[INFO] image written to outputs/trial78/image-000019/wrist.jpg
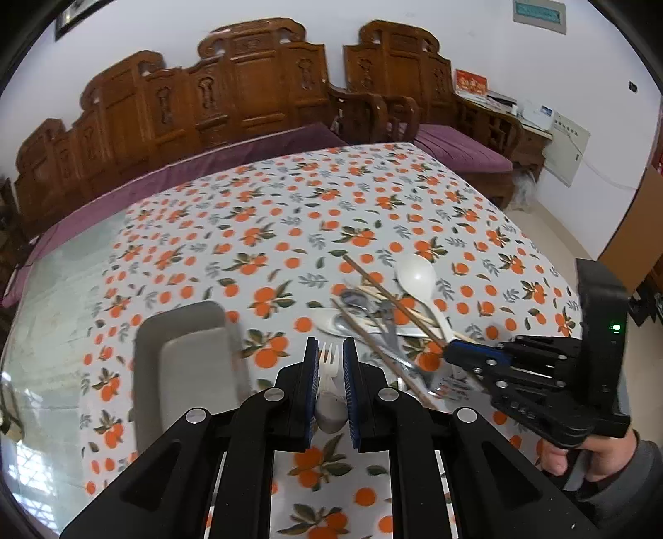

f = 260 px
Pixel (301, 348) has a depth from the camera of 28.1 cm.
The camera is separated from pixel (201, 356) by 26.8 cm.
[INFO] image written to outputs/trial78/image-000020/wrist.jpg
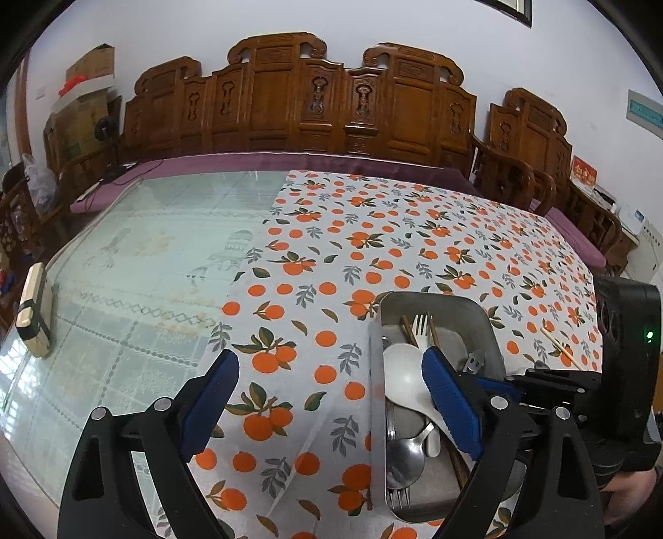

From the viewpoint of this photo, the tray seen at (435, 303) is 25.6 cm away.
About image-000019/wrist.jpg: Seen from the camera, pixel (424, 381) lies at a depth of 25.1 cm.
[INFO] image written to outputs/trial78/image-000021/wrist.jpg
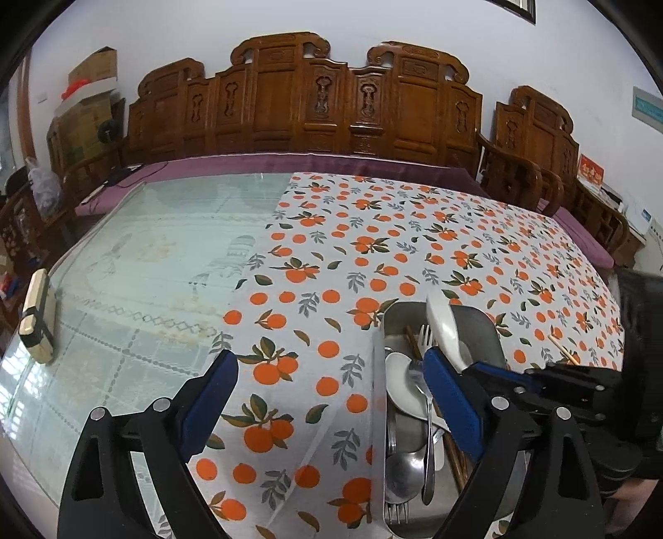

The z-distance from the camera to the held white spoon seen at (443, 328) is 17.4 cm.
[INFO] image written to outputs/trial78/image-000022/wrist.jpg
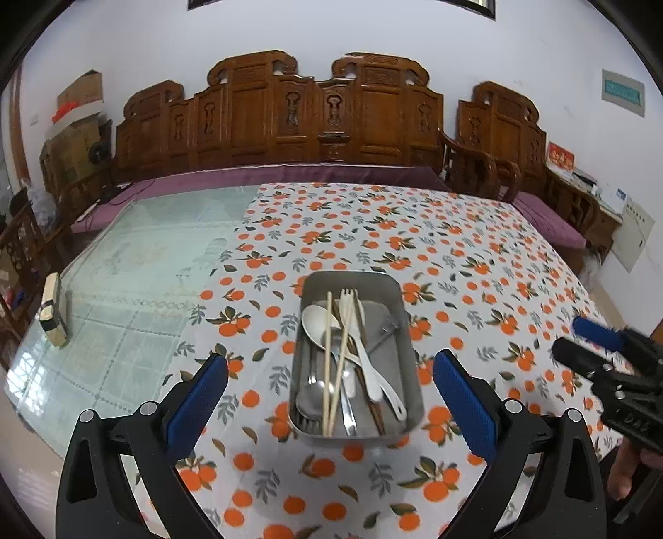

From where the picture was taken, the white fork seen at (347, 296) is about 34.1 cm away.
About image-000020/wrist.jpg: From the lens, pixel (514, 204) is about 71.7 cm away.
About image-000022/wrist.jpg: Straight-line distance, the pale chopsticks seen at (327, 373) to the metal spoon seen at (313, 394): 2.8 cm.
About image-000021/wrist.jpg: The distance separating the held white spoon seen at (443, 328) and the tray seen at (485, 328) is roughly 9.9 cm.
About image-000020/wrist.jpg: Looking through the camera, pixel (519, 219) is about 56.7 cm away.
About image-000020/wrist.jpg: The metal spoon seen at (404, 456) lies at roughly 17.0 cm from the camera.
